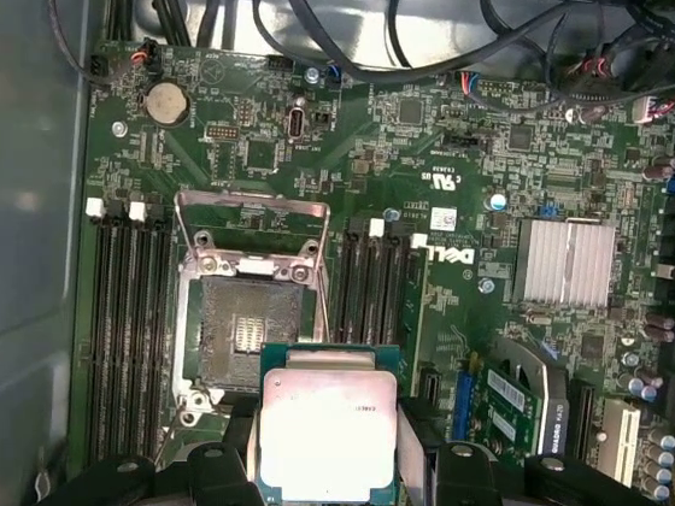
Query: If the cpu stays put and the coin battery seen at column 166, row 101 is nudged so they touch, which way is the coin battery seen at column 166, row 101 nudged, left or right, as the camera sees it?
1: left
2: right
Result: 2
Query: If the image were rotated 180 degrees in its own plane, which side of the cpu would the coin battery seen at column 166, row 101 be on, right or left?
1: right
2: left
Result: 1
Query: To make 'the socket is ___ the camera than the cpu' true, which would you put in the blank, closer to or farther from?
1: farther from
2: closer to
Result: 1
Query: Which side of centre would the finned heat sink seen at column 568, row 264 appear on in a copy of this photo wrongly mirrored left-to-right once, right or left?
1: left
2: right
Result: 1
